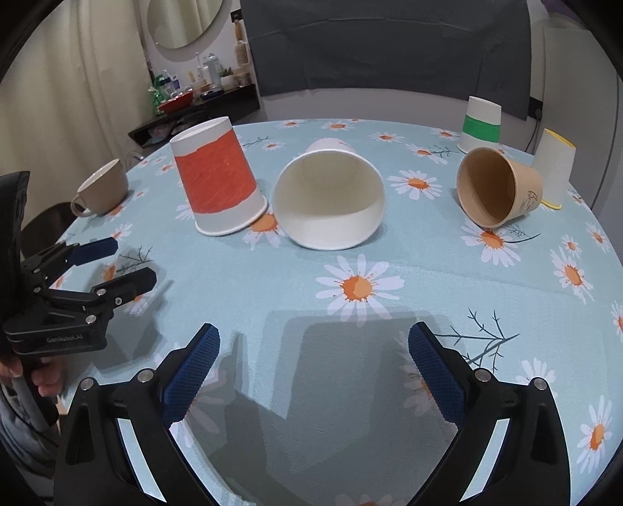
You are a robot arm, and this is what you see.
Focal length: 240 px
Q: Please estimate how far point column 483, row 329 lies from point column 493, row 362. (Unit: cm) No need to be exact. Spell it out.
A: Two centimetres.
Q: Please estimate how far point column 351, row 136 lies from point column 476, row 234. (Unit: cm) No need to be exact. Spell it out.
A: Twenty-five centimetres.
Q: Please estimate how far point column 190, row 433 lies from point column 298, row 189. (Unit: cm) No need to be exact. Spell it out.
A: Seventeen centimetres.
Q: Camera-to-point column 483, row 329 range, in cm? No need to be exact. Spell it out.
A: Twelve centimetres.
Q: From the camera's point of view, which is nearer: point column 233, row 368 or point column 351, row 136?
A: Point column 233, row 368.
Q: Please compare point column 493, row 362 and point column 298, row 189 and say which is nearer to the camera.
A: Point column 493, row 362.
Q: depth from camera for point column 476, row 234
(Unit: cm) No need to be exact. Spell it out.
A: Seventeen centimetres.
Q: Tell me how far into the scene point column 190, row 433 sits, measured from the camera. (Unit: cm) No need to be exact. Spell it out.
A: Nine centimetres.
